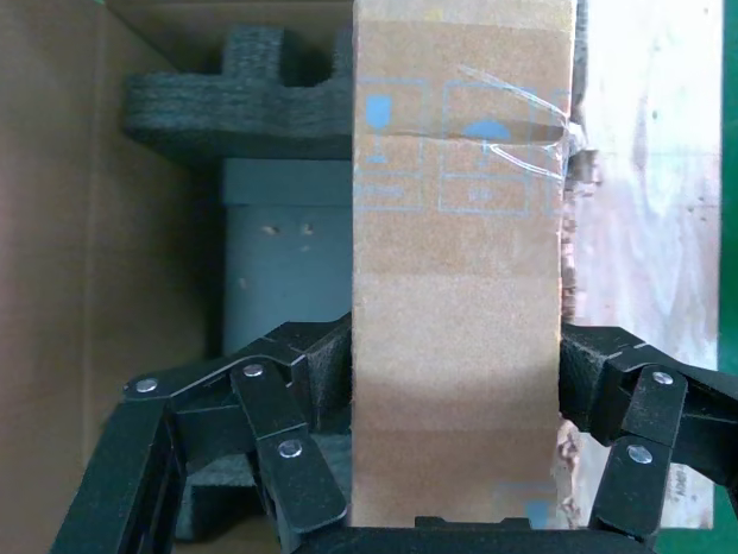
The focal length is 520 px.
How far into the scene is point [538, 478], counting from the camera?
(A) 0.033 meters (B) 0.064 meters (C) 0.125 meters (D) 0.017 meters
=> C
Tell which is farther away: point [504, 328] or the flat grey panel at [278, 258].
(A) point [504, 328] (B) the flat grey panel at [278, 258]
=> B
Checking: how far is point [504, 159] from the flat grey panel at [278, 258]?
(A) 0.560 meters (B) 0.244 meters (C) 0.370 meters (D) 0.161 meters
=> C
